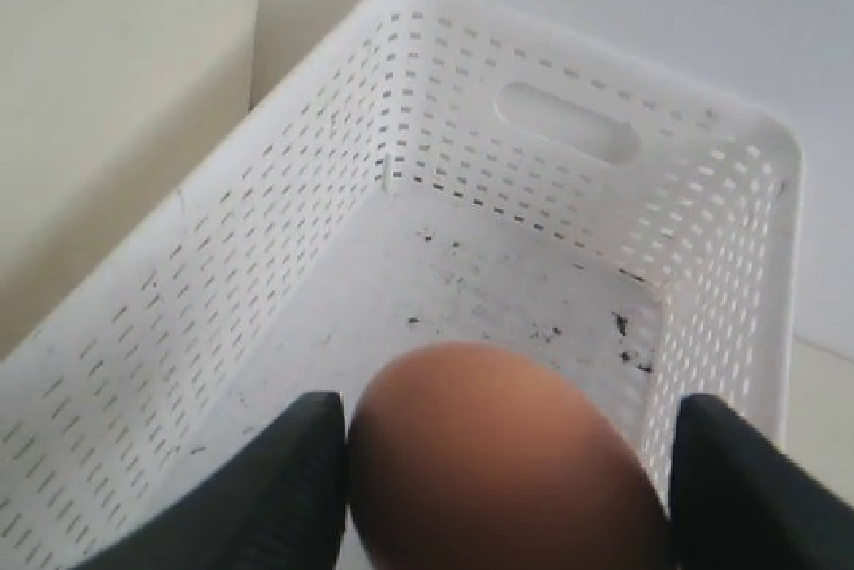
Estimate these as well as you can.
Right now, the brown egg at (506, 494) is 1.7 cm from the gripper tips.
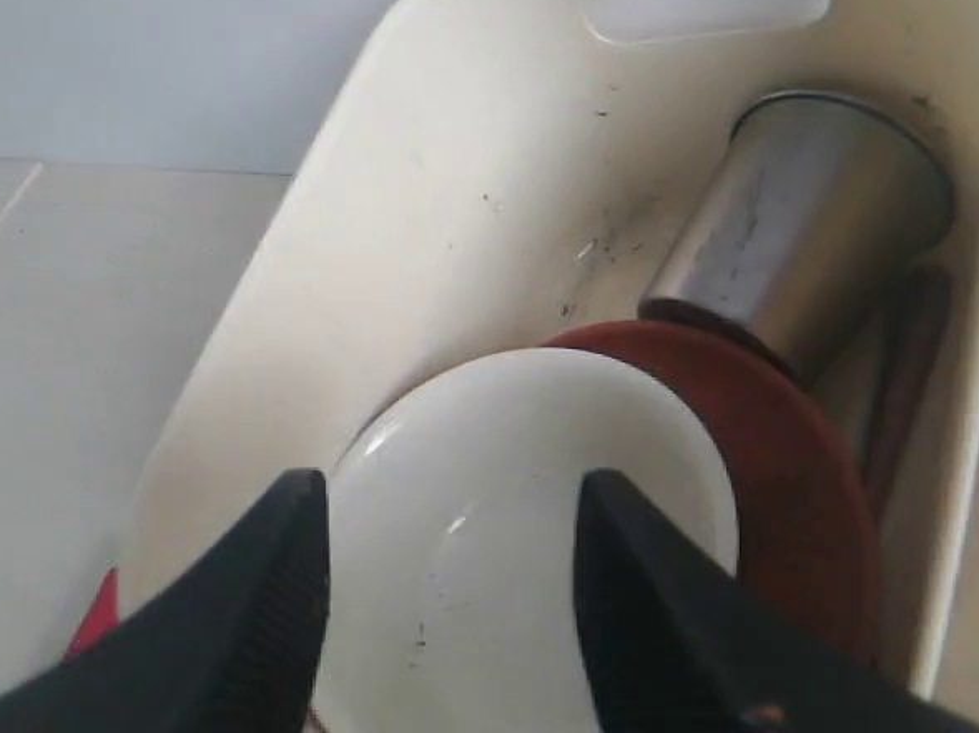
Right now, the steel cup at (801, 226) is 18.5 cm from the gripper tips.
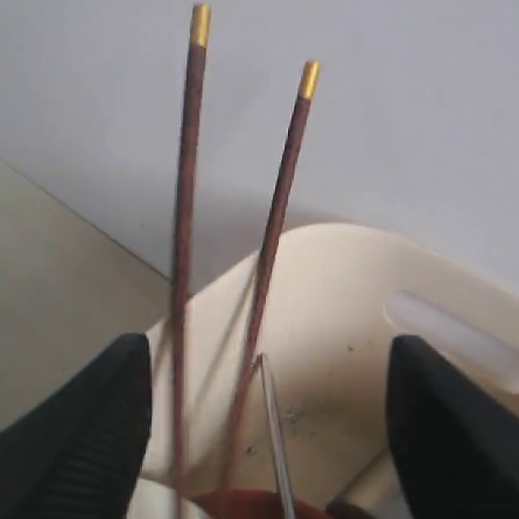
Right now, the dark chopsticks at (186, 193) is 26.6 cm from the gripper tips.
